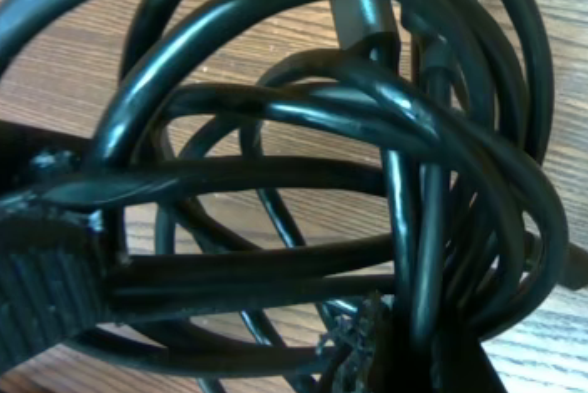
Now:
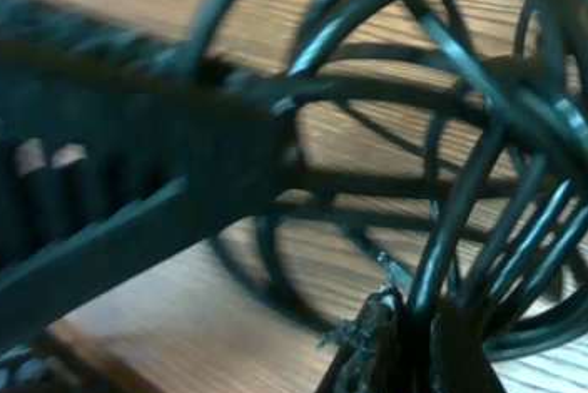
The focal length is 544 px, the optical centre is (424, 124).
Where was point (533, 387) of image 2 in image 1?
hidden
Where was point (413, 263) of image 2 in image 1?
hidden
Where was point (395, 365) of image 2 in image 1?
on the gripper
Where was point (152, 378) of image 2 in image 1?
out of view
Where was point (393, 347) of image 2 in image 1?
on the gripper
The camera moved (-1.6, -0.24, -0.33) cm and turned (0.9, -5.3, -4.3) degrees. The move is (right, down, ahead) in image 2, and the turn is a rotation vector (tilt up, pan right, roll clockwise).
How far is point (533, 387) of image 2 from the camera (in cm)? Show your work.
Match in image 1: hidden, so can't triangulate
Estimated depth: about 27.7 cm
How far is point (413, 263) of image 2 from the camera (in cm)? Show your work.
Match in image 1: hidden, so can't triangulate
Estimated depth: about 30.8 cm
